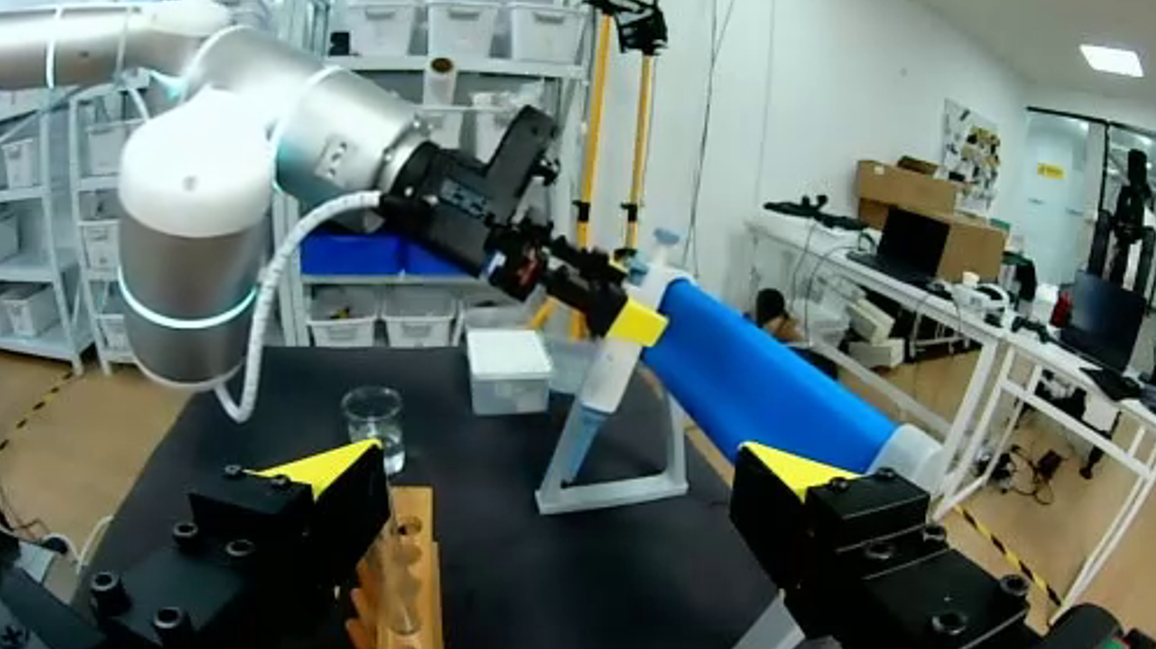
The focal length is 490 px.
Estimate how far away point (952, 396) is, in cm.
214.6
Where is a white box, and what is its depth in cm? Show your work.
Pixel: (510, 359)
Opposite edges: (471, 373), (552, 373)
Span in pixels = 552 - 471 = 81 px
Actual span ≈ 10.5 cm
Depth = focal length * actual span / span in pixels = 490 * 10.5 / 81 = 63.5 cm
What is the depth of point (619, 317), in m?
0.280
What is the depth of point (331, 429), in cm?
55.2
